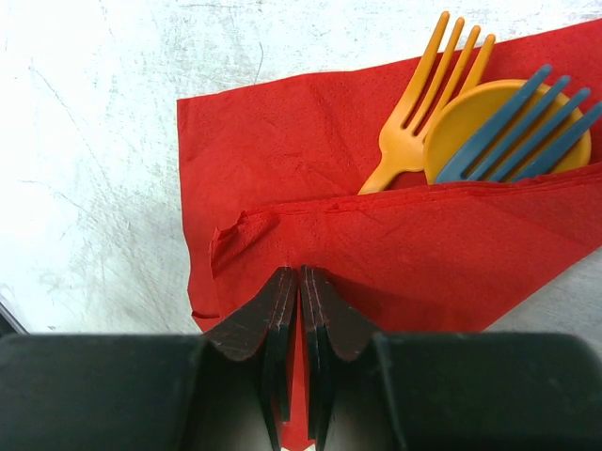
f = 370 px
[request] Find how much deeper the spot at 362,189 is than the spot at 340,335 in this image. Answer in inches.
[reply] 2 inches.
[request] Estimate the camera's range to the blue fork seen at 517,132. Answer in inches.
[reply] 4 inches.
[request] From this vantage point, how far off is the yellow spoon seen at 474,117? Answer in inches.
[reply] 4 inches.
[request] Range to the spot at 57,72? Answer in inches.
[reply] 11 inches.
[request] Less than 3 inches between the lens and the orange fork seen at 423,113?
[reply] No.
